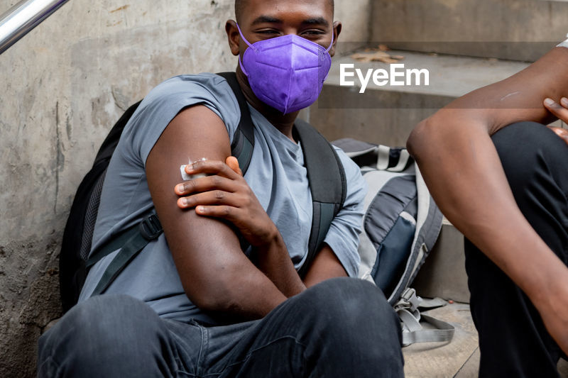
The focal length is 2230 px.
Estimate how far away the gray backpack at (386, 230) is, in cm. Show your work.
Endpoints: (381, 144), (421, 349)
True size ≈ 30.5 cm
Size in pixels = √((421 − 381)² + (349 − 144)²) = 209 px
Depth = focal length × true size / size in pixels = 2230 × 30.5 / 209 = 325.4 cm
